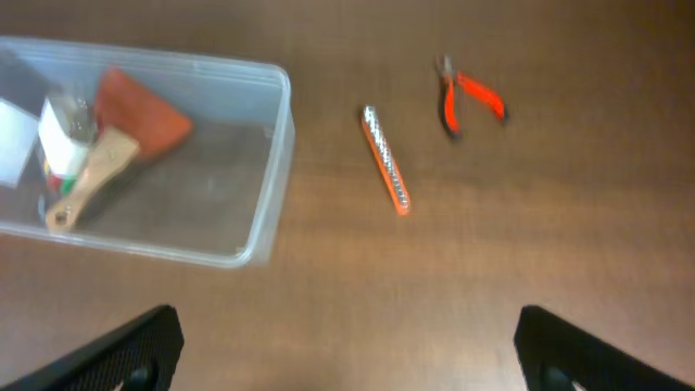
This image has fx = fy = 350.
required lateral move for the container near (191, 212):
left
fingertip advance needed to reach the container:
28.0 cm
the wooden handle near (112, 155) distance to camera:
37.7 cm
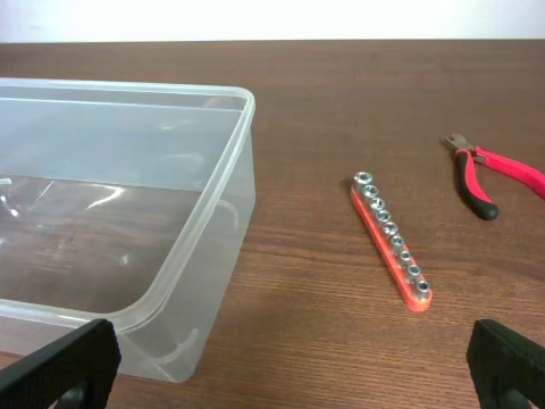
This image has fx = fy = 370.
required lateral move for the orange socket rail:
right
fingertip advance needed to reach the orange socket rail:
11.9 cm
the container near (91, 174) distance to camera:
35.5 cm
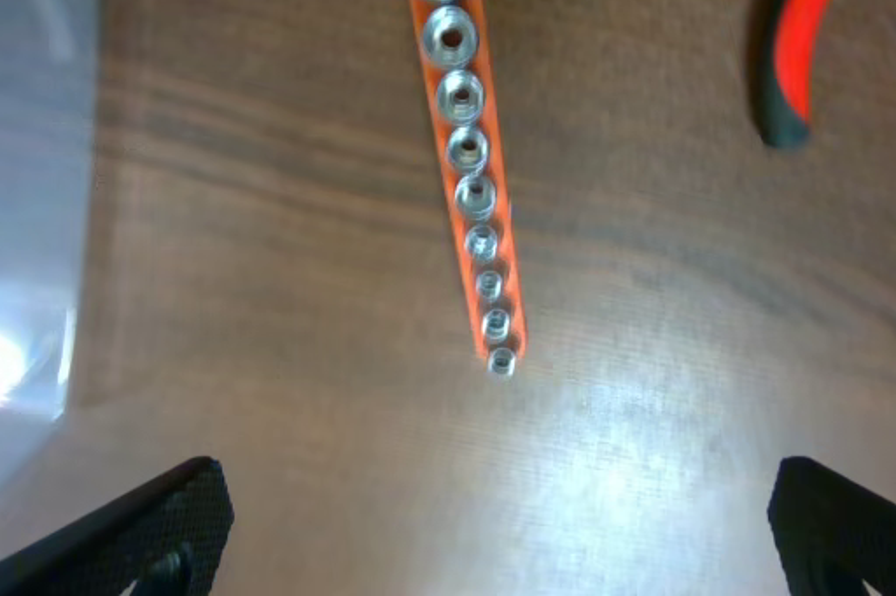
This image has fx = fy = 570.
fingertip advance needed to reach the orange socket rail:
7.8 cm
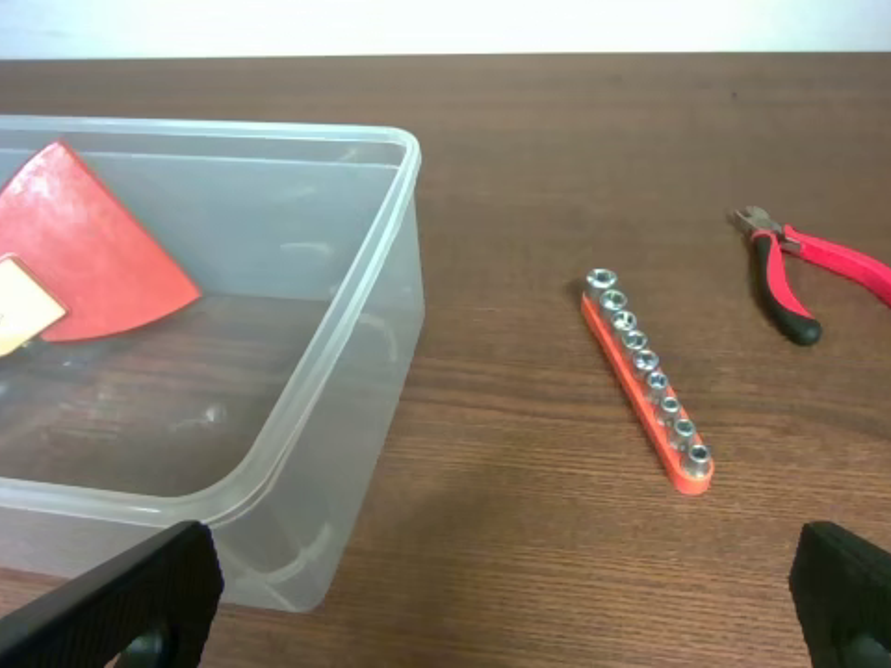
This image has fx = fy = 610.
fingertip advance needed to reach the orange socket rail:
12.2 cm
